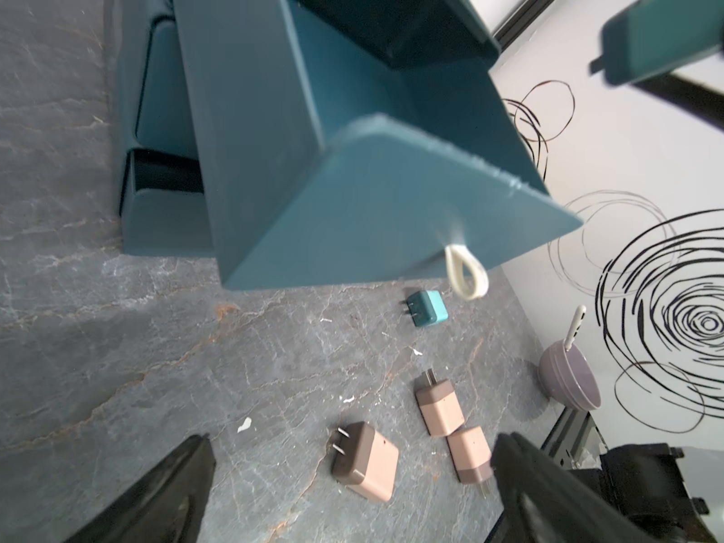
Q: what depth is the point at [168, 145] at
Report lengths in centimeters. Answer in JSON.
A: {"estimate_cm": 17.7}
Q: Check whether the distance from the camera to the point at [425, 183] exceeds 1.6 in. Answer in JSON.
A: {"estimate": true}
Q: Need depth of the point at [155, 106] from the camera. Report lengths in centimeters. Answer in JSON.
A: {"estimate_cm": 15.4}
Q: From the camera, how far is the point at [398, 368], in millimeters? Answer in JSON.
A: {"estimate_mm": 343}
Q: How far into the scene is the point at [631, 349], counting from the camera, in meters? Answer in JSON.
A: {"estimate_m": 0.601}
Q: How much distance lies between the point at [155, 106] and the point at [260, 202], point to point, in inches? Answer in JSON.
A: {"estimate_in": 5.3}
